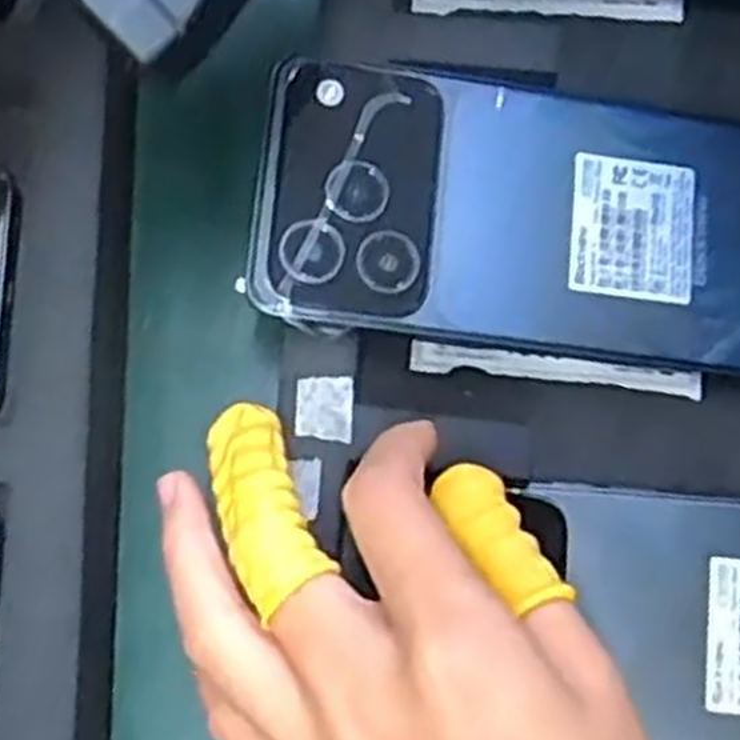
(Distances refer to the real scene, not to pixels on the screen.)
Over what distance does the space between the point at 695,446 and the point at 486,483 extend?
0.084 metres

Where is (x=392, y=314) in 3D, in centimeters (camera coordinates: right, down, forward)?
(0.6, -1.5, 28.0)

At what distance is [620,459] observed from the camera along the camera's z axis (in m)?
0.299

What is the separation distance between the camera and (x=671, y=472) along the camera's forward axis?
29.7cm

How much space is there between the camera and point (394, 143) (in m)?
0.288

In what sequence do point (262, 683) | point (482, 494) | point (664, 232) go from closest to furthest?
point (262, 683) < point (482, 494) < point (664, 232)

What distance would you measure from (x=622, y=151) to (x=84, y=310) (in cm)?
15.7

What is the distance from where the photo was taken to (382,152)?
0.287m

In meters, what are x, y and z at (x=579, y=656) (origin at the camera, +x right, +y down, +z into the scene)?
(0.043, 0.059, 0.217)

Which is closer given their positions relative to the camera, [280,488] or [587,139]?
[280,488]

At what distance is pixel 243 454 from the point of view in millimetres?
248

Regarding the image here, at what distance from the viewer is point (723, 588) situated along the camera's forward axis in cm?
28.7

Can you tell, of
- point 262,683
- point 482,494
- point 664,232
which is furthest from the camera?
point 664,232

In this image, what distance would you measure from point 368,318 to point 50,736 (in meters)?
0.134

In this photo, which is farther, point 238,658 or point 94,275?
point 94,275

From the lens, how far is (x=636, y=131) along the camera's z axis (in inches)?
12.01

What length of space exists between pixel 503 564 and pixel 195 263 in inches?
5.72

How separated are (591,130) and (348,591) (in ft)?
0.515

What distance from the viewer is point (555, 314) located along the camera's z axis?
29.0cm

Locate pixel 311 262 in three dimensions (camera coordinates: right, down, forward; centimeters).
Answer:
(-1.5, -2.8, 27.8)

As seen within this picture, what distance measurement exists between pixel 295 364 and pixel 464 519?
74mm

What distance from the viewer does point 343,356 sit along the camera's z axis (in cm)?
28.7
